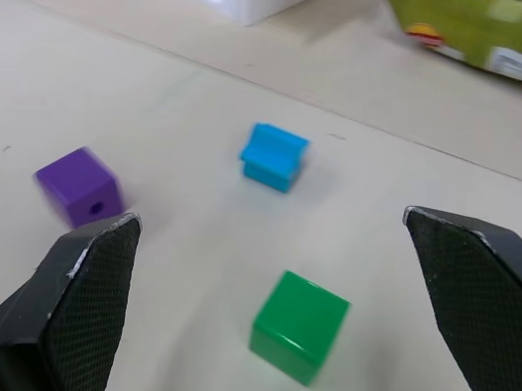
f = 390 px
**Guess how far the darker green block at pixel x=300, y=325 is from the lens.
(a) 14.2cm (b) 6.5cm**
a

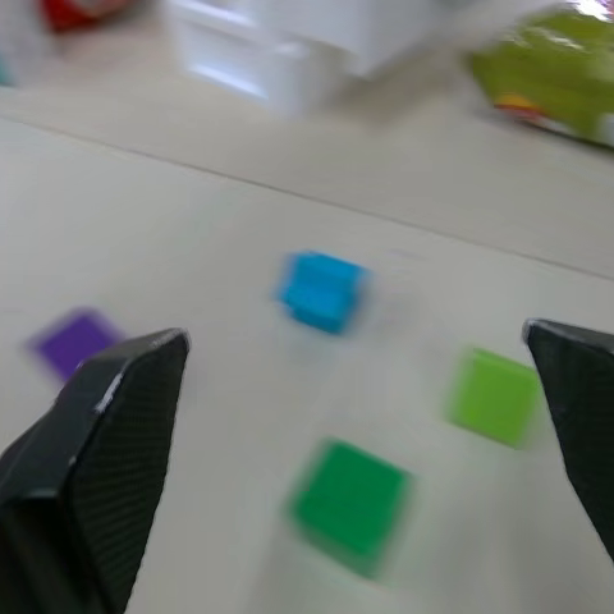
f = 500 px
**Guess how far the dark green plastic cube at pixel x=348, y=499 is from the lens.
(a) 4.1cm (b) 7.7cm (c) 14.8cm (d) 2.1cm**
c

